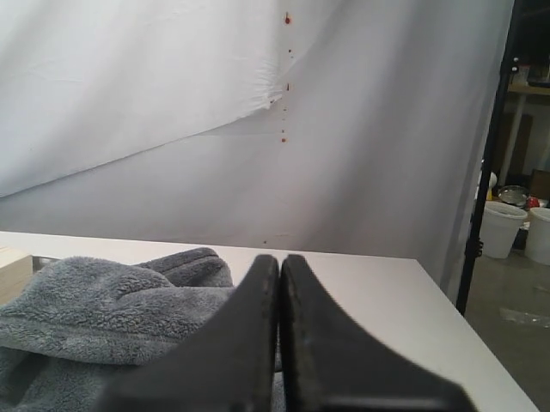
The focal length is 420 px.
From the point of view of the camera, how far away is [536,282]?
2.560 m

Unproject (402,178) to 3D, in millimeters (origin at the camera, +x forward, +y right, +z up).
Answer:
(1012, 305, 23)

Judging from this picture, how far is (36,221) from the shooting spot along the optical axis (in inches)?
37.97

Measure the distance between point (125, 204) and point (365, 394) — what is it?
3.229ft

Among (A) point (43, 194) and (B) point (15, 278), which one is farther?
(A) point (43, 194)

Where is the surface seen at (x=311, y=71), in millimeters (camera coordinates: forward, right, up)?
(926, 80, 256)

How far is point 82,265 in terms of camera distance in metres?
0.347

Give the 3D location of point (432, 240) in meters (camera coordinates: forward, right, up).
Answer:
(1.065, 0.395, -0.130)

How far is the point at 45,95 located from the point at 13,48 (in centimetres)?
10.4

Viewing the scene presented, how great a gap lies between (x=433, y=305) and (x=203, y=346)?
589 millimetres

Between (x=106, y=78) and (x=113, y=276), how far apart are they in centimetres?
66.0

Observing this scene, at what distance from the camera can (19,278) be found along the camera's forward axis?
0.447 metres

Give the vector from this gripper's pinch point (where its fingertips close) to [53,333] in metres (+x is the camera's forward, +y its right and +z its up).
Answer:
(0.183, -0.158, -0.069)

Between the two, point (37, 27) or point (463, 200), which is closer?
point (37, 27)

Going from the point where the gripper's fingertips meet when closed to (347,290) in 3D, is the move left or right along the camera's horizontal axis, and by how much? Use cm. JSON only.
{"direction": "right", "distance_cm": 10.3}

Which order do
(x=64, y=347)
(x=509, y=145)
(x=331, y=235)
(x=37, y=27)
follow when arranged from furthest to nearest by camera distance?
(x=509, y=145) → (x=331, y=235) → (x=37, y=27) → (x=64, y=347)

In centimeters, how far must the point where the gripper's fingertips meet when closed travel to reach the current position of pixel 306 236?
91.6

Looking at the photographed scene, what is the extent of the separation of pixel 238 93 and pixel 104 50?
0.283 meters

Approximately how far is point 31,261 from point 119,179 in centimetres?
51.0

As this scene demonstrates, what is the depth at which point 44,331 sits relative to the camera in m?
0.303

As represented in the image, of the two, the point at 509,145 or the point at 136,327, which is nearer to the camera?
the point at 136,327

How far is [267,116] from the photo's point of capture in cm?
94.5

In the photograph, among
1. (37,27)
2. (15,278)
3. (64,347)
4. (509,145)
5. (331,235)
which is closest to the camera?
(64,347)

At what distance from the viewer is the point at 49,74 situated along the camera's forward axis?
0.874 m

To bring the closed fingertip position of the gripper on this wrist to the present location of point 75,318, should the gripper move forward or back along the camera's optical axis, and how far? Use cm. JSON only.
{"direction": "forward", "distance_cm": 18.9}

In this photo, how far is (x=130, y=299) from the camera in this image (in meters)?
0.330

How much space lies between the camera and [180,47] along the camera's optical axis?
88.2cm
